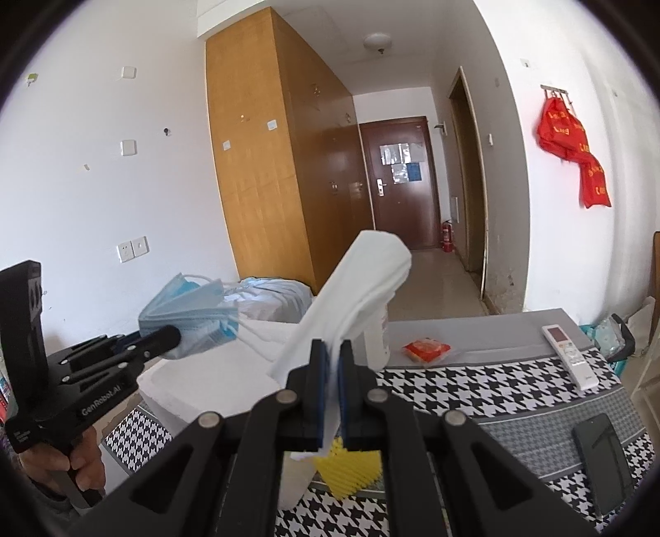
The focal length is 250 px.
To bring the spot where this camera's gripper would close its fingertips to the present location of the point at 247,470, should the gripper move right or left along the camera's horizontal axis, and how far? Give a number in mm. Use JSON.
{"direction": "left", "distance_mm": 21}

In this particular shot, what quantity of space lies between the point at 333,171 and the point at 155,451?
2180mm

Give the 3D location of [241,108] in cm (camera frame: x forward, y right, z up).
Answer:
(126.7, -56.7, 110.4)

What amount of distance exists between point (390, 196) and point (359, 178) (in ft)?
2.475

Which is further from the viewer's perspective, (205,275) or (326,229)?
(326,229)

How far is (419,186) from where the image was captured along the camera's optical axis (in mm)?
3380

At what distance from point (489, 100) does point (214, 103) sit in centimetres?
182.7

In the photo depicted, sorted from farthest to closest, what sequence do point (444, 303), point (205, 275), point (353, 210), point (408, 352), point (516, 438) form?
point (353, 210), point (444, 303), point (205, 275), point (408, 352), point (516, 438)

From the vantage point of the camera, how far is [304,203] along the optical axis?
1453 mm

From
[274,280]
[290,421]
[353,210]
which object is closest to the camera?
[290,421]

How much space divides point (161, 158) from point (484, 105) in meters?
2.058

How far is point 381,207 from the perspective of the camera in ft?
12.059

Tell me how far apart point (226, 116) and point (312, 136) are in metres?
0.628

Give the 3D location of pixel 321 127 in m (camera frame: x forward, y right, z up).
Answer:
(1.807, -0.069, 1.266)

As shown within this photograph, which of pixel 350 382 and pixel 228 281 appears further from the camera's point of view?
pixel 228 281

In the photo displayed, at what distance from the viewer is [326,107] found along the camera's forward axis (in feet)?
6.309

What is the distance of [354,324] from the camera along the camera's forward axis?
12.2cm

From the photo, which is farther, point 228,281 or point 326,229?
point 326,229

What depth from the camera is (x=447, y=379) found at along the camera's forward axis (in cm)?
36.1

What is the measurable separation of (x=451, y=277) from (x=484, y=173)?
1272 mm

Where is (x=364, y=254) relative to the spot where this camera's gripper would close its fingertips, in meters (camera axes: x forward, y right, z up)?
(0.020, 0.019, 0.052)

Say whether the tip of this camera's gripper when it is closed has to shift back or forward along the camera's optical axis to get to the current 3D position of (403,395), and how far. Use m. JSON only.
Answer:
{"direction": "forward", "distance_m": 0.227}

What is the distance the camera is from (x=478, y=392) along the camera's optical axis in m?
0.316

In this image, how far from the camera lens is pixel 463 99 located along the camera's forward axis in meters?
1.772

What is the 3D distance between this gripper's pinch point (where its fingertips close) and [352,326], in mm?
19

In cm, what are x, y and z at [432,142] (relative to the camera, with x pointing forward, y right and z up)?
(307.3, 148.1, 201.2)

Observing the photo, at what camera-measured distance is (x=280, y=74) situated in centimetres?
113.5
